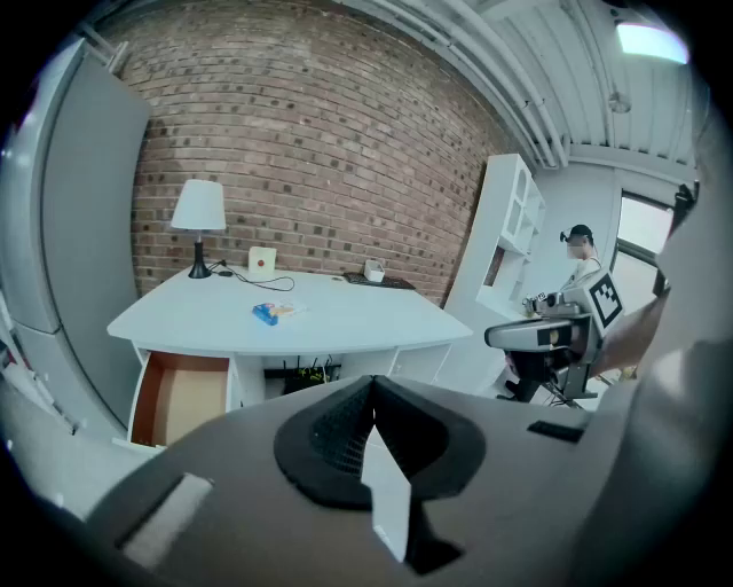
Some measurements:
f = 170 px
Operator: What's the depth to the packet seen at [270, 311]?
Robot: It's about 0.435 m away.
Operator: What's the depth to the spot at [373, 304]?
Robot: It's about 0.713 m away.
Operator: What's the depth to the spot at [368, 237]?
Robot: It's about 0.990 m away.
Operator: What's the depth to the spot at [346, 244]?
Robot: It's about 0.952 m away.
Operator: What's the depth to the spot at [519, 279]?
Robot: It's about 1.507 m away.
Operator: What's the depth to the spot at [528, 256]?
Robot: It's about 1.415 m away.
